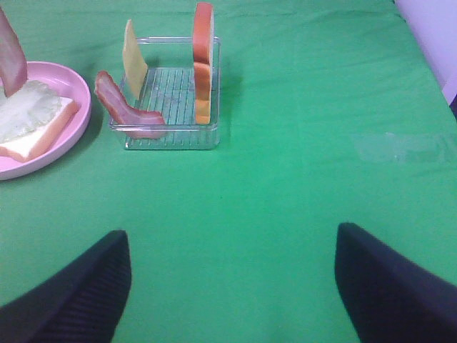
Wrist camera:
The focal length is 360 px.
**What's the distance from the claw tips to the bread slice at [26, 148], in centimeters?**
About 40.2 cm.

